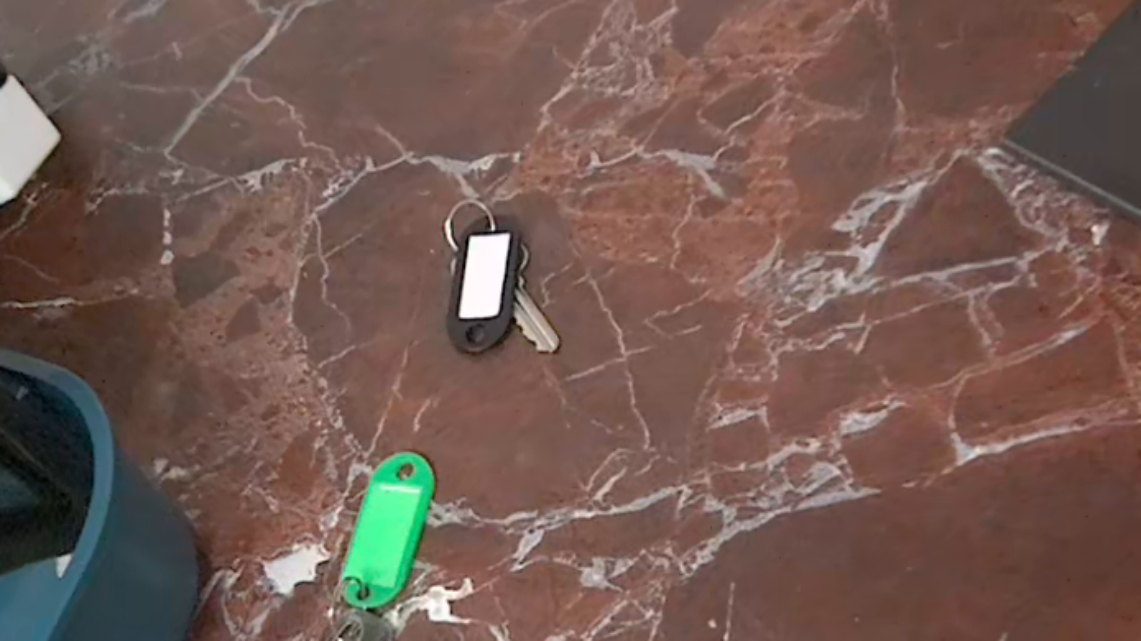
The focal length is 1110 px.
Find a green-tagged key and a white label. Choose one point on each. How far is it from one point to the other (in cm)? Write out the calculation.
Green-tagged key: pixel (380, 553), depth ≈ 33.3 cm
White label: pixel (479, 299), depth ≈ 36.4 cm
Gap in the image plane ≈ 8.0 cm
Depth gap = 36.4 - 33.3 = 3.1 cm
Distance = sqrt(gap in the image plane^2 + depth gap^2) = sqrt(8.0^2 + 3.1^2) = 8.6 cm
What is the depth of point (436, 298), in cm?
37.6
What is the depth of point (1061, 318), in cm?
30.5
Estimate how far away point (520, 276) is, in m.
0.367
